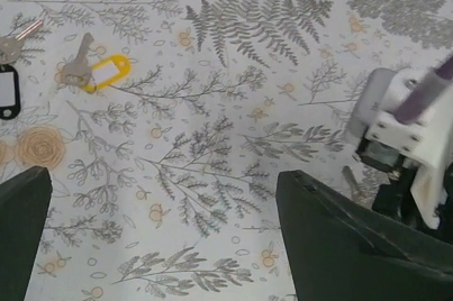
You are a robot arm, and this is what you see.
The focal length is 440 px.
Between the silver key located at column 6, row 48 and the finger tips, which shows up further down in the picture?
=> the finger tips
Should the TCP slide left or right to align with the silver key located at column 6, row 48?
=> left
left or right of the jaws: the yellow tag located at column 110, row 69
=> left
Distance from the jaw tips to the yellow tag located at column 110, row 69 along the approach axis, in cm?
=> about 20cm
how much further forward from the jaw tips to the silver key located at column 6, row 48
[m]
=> about 0.21m
